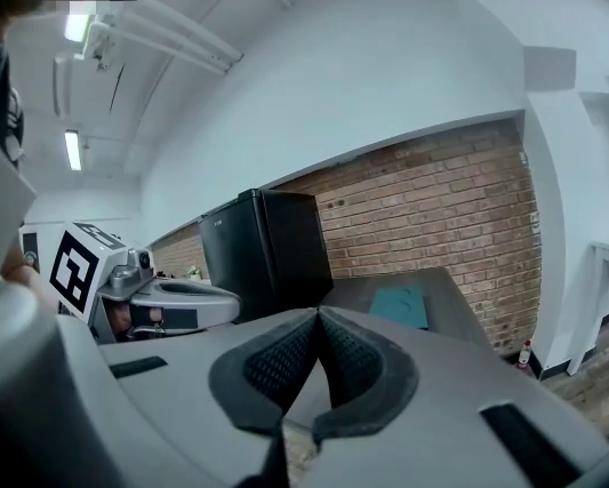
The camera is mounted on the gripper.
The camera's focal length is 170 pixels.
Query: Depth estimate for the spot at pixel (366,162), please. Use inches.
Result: 33.2 in
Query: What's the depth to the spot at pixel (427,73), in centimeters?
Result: 45.9 cm
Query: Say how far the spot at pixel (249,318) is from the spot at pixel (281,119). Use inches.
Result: 43.3 in
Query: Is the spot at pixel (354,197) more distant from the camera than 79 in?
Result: no
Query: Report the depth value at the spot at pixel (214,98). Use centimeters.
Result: 128.6 cm
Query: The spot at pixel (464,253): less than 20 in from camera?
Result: no
